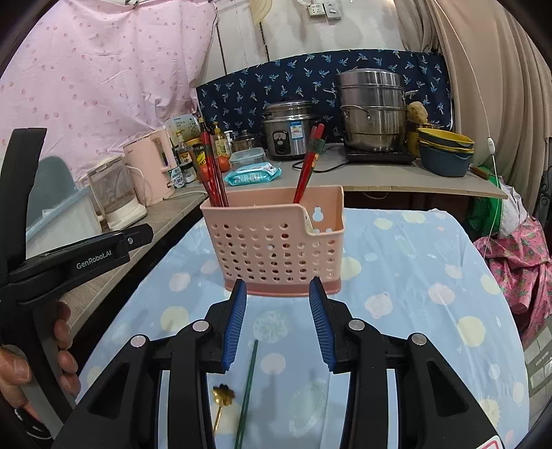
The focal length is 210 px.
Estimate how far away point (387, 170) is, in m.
0.652
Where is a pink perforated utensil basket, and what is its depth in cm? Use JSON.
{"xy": [276, 242], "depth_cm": 26.6}
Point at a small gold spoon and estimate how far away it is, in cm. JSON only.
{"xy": [223, 395], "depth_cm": 18.2}
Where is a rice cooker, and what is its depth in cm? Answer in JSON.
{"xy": [290, 128], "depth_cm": 80.0}
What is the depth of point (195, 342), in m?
0.067
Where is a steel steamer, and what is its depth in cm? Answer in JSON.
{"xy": [373, 111], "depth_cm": 60.1}
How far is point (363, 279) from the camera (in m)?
0.312
